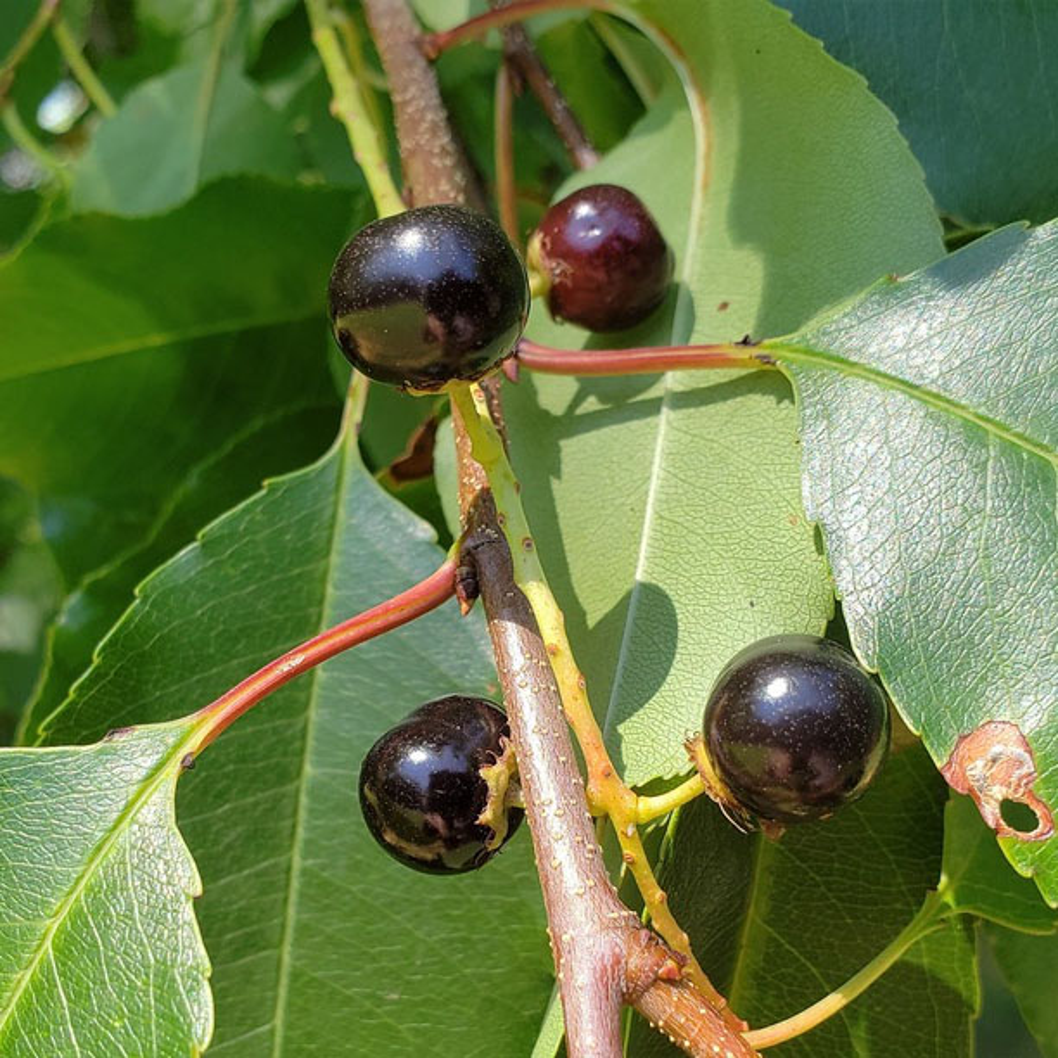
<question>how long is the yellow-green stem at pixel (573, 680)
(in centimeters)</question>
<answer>3.1</answer>
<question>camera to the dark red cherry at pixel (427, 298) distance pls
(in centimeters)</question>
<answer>9.6</answer>
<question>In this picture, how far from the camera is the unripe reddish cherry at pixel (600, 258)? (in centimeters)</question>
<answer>11.7</answer>
